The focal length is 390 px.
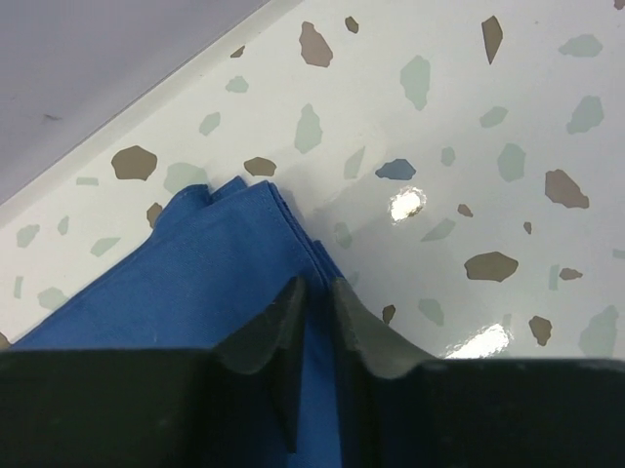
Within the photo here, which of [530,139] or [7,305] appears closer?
[530,139]

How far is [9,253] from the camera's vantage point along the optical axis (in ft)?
0.58

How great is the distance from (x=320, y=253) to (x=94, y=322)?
0.10 meters

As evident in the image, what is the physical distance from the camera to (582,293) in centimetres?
15.7

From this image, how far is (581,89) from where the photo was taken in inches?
6.07

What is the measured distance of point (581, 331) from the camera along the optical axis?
0.16m

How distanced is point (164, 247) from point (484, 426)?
0.485 ft

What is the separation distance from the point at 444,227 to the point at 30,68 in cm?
16.7

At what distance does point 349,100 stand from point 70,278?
150 mm

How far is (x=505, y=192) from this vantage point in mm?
158

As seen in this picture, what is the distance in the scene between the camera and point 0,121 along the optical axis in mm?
148

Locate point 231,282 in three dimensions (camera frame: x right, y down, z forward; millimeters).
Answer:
(-35, 17, 154)

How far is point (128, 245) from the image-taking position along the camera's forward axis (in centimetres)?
17.3

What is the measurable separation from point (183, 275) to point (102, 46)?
0.09m

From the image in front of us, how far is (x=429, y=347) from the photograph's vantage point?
0.536 ft

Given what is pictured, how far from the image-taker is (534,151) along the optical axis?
157 millimetres

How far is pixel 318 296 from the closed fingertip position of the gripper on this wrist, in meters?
0.005

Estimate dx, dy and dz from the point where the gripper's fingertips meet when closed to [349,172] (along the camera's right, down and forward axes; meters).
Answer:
(0.014, -0.047, 0.014)

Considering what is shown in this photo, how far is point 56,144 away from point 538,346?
0.23 m

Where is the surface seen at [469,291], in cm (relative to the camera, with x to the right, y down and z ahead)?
(6.3, 2.1, 16.1)

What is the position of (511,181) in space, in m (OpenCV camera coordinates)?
(0.079, -0.024, 0.158)

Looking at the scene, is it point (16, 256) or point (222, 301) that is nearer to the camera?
point (222, 301)

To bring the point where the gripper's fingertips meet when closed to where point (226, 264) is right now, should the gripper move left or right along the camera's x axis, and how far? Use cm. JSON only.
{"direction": "left", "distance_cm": 3.6}

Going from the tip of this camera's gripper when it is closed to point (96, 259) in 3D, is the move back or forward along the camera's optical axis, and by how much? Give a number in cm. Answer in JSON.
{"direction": "forward", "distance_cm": 2.5}
